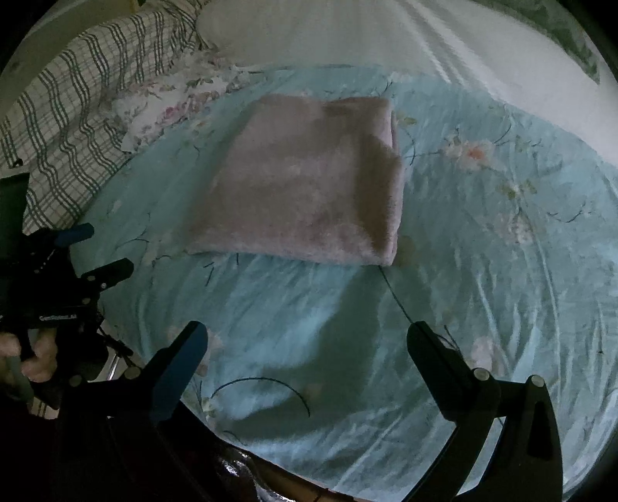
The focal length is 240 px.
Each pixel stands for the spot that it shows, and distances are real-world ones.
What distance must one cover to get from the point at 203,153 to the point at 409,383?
447 mm

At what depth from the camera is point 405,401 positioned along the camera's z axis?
4.68 inches

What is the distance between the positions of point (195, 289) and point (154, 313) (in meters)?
0.058

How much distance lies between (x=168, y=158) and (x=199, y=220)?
11.28 inches

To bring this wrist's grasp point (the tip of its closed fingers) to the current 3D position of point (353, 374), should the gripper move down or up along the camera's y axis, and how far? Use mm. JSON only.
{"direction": "down", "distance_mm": 44}

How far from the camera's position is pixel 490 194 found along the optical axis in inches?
8.15

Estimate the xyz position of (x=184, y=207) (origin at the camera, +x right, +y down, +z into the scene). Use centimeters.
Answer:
(-16.5, -6.6, 29.4)

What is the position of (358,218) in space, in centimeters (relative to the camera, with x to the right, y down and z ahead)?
(4.5, -3.1, 19.4)

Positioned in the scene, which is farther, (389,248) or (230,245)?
(230,245)

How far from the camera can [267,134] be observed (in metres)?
0.278

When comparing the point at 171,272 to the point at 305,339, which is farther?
the point at 171,272

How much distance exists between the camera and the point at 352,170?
221mm

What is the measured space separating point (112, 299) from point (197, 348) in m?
0.235

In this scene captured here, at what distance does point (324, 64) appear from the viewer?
1.556ft

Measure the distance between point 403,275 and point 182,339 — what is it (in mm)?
165

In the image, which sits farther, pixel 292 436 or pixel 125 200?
pixel 125 200

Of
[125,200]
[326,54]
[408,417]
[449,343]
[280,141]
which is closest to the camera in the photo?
[408,417]

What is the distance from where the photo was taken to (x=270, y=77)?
0.518 meters

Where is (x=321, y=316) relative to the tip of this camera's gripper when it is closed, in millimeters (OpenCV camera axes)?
(12, 12, 53)

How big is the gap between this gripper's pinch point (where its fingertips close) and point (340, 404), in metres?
0.067

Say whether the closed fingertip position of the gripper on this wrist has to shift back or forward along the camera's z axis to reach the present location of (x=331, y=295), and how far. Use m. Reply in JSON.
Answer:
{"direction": "forward", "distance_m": 0.063}

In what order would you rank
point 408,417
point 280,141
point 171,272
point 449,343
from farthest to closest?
point 280,141
point 171,272
point 449,343
point 408,417

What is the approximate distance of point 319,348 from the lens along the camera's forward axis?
167mm

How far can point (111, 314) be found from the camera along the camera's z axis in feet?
0.716

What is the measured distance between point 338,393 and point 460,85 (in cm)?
62.9

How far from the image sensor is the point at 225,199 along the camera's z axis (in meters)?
0.237

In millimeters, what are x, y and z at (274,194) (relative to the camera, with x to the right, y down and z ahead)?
(-30, -59, 223)
